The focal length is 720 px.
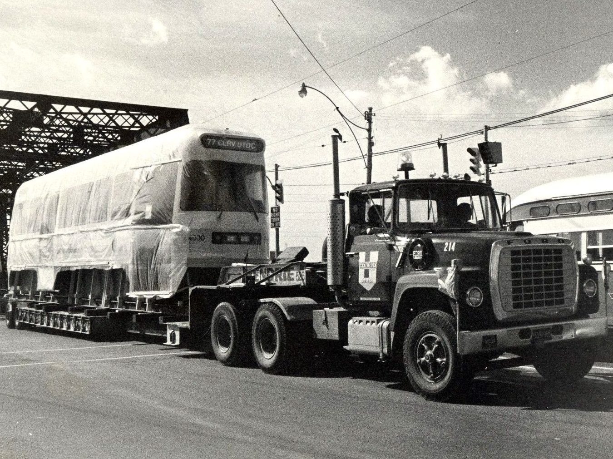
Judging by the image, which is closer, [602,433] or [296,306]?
[602,433]

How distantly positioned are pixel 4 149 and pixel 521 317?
36.1 metres

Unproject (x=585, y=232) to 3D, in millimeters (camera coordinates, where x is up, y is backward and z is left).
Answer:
(-58, -15359, -5912)

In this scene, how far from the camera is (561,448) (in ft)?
19.6

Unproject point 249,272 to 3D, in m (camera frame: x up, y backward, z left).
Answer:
(-0.72, -12.12, 0.95)

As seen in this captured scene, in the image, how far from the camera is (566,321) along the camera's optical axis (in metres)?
8.41

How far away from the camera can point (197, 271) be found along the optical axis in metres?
13.6

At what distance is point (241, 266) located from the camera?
12.5 meters

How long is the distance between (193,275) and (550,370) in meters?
6.88

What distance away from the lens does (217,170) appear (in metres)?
14.0

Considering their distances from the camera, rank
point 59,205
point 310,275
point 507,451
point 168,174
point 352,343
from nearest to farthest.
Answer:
point 507,451
point 352,343
point 310,275
point 168,174
point 59,205

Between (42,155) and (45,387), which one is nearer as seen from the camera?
(45,387)

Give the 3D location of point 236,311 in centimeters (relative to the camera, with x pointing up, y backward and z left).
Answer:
(-134, -1183, 114)

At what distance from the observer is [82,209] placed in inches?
689

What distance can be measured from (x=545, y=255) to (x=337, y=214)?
2.70 metres

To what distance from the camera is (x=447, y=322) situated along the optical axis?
26.1ft

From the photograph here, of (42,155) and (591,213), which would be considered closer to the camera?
(591,213)

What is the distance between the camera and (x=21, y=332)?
21.0 m

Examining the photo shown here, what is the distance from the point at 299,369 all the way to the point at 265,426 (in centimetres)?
415

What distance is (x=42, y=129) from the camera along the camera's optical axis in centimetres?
3684

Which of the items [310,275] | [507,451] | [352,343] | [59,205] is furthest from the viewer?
[59,205]

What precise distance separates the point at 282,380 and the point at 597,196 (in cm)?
856

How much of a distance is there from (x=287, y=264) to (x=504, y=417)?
5.15 meters
